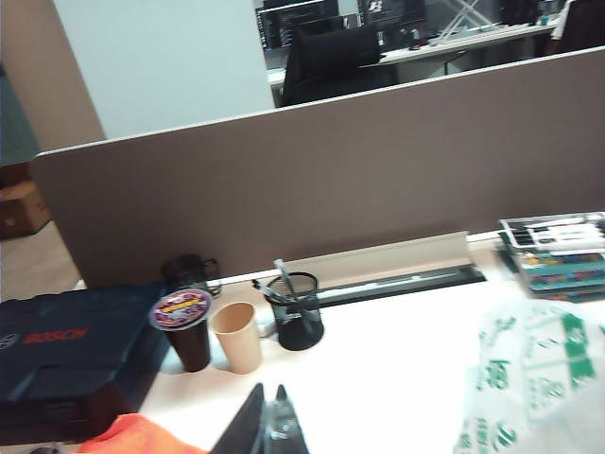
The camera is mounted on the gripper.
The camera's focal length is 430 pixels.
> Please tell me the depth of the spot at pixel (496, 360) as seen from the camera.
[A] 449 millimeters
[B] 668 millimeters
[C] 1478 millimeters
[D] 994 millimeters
[A] 449 millimeters
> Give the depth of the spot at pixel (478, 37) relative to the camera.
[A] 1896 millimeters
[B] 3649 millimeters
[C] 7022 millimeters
[B] 3649 millimeters
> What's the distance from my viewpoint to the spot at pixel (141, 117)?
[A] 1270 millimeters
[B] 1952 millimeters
[B] 1952 millimeters
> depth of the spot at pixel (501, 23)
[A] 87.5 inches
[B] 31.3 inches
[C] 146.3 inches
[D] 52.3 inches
[C] 146.3 inches
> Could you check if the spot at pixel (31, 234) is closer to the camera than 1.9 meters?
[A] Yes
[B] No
[B] No
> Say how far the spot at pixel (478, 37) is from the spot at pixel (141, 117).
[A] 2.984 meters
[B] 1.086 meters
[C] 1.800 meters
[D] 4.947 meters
[A] 2.984 meters
